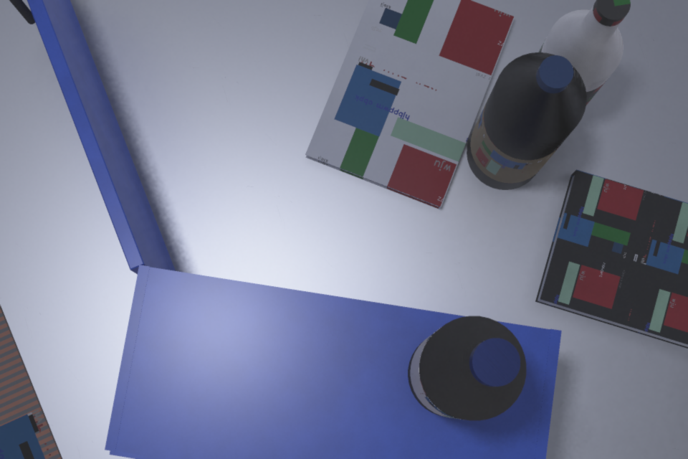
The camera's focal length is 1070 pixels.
how far is it the book at (410,94) to the bottle at (468,369)
Give it in metres. No need to be exact. Just the number. Answer: 0.6
How much distance separates the camera from the point at (271,293)? Give it in metres. No need to be exact. Just the number. Answer: 1.0
From the camera, how far is the book at (410,94)? Give it in metres. No need to be exact. Just the number. Answer: 1.2
